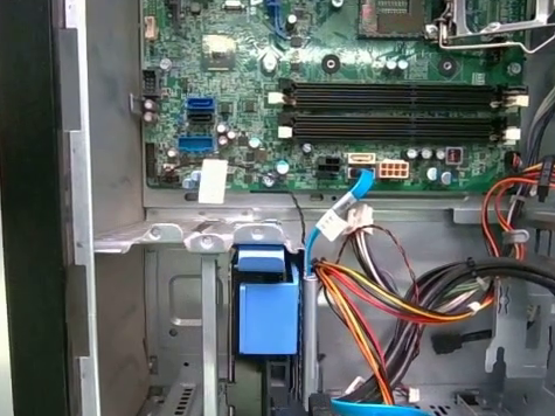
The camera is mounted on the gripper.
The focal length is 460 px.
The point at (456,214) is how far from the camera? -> 31.0 cm
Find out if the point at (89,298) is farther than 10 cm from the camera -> yes
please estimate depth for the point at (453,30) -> 29.6 cm
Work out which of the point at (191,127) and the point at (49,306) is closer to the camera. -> the point at (49,306)
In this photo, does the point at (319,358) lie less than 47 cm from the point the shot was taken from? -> yes
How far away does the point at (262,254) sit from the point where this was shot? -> 16.1 cm
